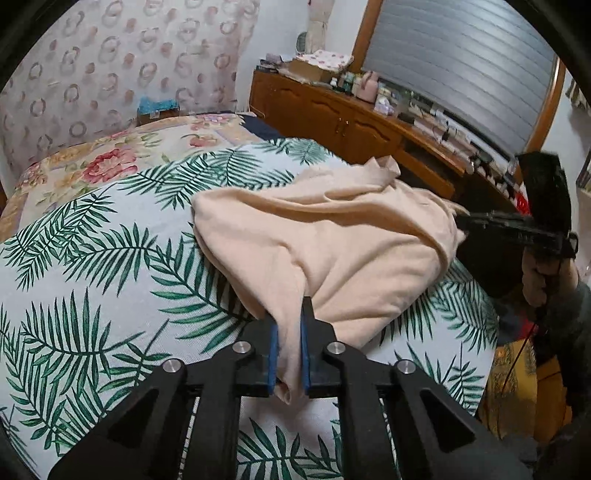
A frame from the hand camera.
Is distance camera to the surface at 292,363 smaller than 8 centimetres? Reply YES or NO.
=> NO
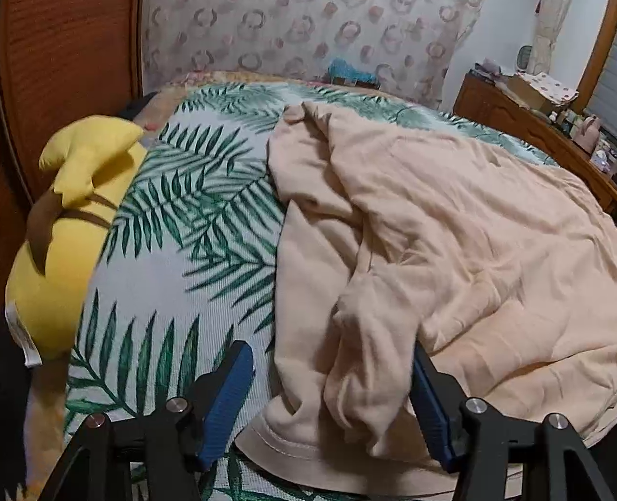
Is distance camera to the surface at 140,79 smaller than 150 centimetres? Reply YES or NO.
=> YES
